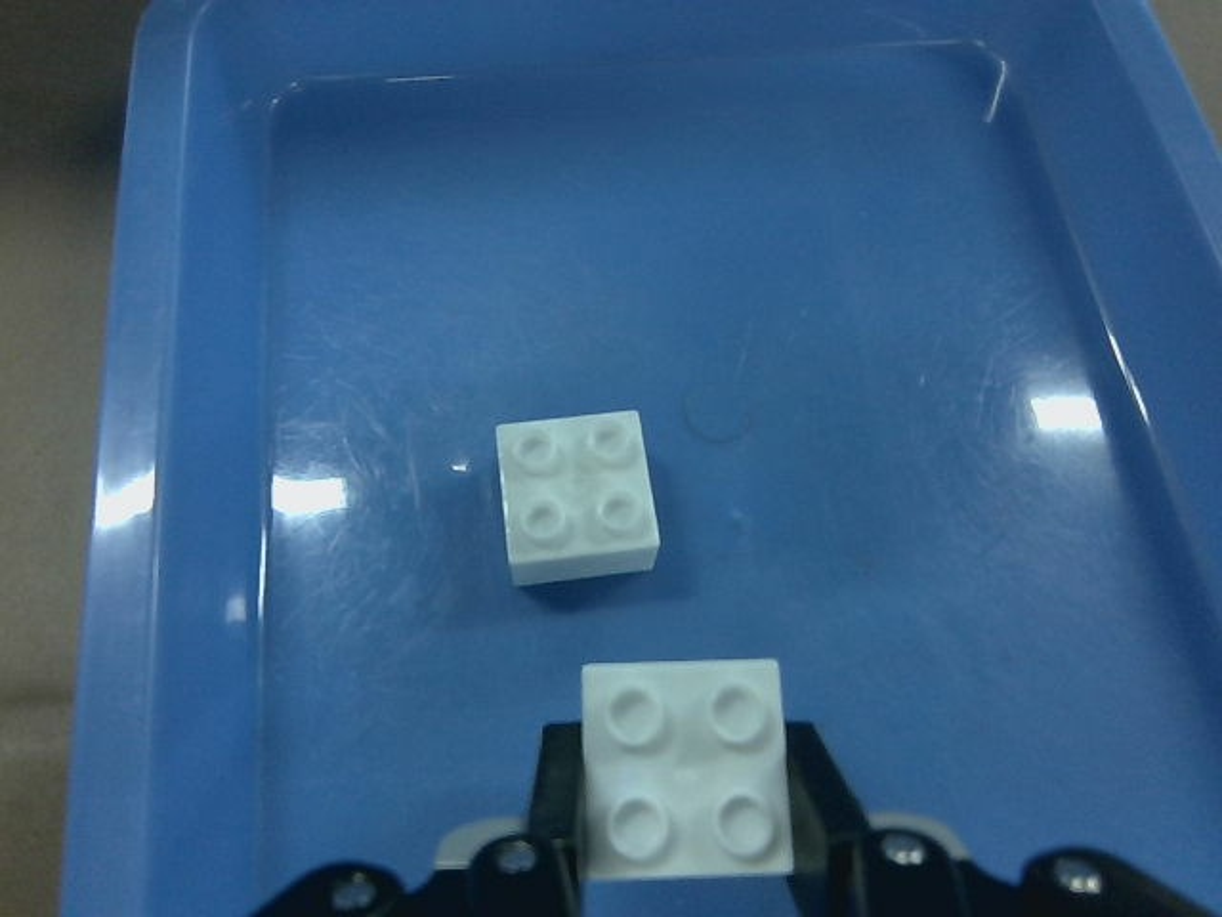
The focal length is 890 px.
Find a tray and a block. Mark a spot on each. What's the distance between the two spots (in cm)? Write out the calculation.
Tray: pixel (884, 256), depth ≈ 24.3 cm
Block: pixel (680, 736), depth ≈ 13.9 cm
Difference in the image plane ≈ 11.7 cm
Depth difference = 24.3 − 13.9 = 10.4 cm
Distance = √(difference in the image plane² + depth difference²) = √(11.7² + 10.4²) = 15.7 cm
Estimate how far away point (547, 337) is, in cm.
22.9
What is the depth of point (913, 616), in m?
0.206
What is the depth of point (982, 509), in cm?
21.6
